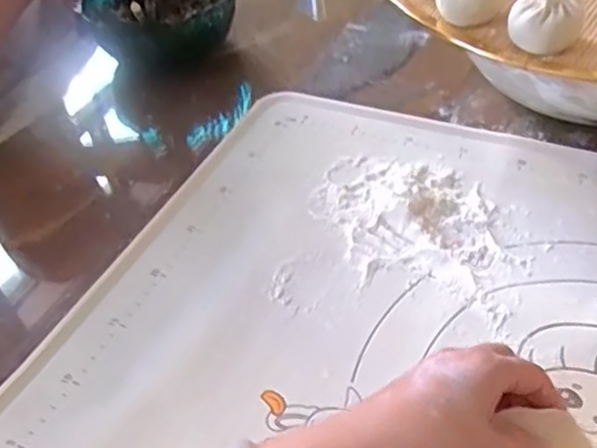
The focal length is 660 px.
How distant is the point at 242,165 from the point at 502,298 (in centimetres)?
25.2

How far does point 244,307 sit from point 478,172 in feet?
0.734

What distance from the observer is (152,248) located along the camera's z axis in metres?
0.504

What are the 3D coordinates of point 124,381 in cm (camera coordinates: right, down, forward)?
(-11.2, 10.2, 42.5)

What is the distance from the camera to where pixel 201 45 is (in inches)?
25.75

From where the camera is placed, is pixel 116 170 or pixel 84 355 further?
pixel 116 170

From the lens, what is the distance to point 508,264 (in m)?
0.459

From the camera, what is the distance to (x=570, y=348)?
15.76 inches

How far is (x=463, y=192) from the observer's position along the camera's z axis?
1.694 feet

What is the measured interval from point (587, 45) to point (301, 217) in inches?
9.19

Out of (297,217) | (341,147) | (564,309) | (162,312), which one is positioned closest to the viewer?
(564,309)

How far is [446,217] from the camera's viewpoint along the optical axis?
493 millimetres

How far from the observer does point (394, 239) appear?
0.486 metres

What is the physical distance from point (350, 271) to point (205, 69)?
0.302 metres

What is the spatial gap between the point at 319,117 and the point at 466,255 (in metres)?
0.213

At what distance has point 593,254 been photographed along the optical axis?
0.458 meters

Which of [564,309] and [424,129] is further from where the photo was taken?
[424,129]

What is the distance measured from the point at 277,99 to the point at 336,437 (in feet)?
1.311

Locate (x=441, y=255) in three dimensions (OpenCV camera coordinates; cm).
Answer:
(10.3, 2.2, 46.6)

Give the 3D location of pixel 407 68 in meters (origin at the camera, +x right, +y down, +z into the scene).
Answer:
(0.110, -0.155, 0.664)

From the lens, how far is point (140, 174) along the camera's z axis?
0.611 meters

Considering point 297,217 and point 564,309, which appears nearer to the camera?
point 564,309

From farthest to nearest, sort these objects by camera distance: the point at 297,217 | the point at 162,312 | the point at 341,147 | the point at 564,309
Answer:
the point at 341,147 → the point at 297,217 → the point at 162,312 → the point at 564,309
